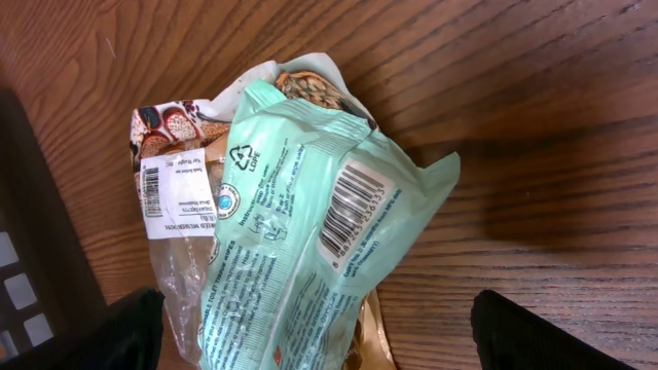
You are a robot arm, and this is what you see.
Getting the barcode to the recycling triangle means moving it which way on screen, right or left?
Left
answer left or right: which way must the white label move to be horizontally centred in the image?
Right
If the gripper kept going straight, would its path pass the mint-green packet more than 3 centimetres away? True or false?
False
moving the gripper 5 centimetres forward: do the fingertips end up past the white label? True or false?
False
Depth from the camera, the barcode as reference: is the white label farther or closer?
Farther
quick one: in the image, would the mint-green packet go down or up to get to the recycling triangle?
Up
